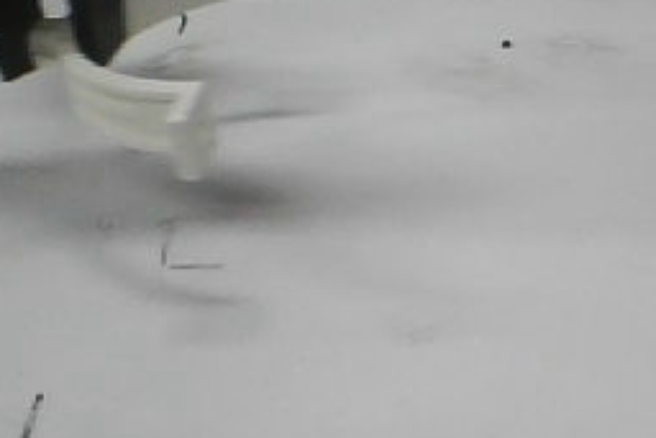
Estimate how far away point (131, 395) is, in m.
0.348
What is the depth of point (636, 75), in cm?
51.8
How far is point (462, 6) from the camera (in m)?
0.590
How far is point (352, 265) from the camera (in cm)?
40.3
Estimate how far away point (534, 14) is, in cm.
57.6
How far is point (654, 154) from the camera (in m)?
0.461
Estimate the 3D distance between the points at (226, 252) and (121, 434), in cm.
8.5
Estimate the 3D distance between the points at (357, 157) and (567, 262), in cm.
9.9
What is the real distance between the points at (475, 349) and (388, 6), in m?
0.254
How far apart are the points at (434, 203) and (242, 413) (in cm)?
11.7
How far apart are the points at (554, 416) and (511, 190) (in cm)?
11.3
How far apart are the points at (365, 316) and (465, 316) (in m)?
0.030
